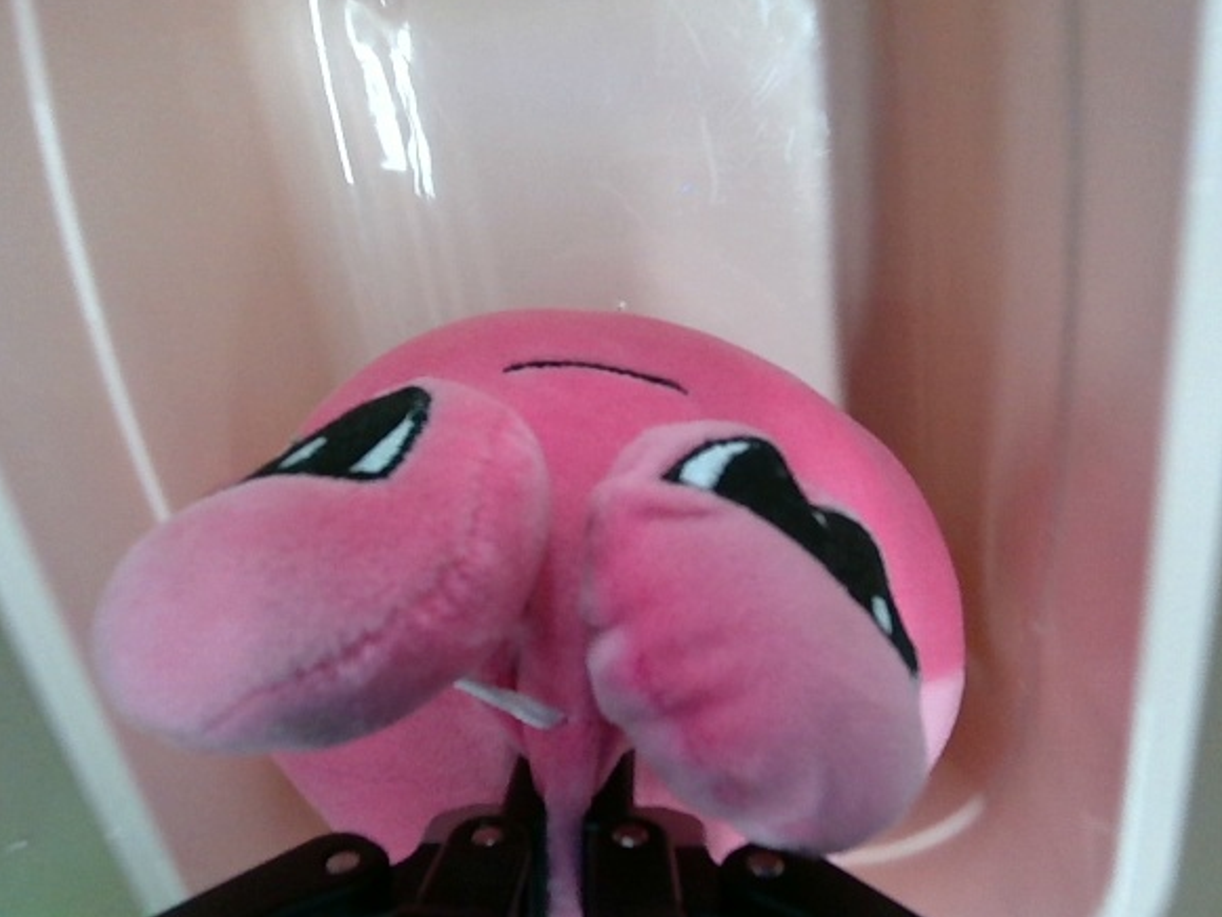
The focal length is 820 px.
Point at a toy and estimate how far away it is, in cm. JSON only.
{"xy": [598, 522], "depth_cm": 12.5}
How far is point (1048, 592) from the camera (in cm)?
19.3
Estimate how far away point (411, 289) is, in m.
0.278
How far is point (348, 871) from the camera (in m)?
0.108
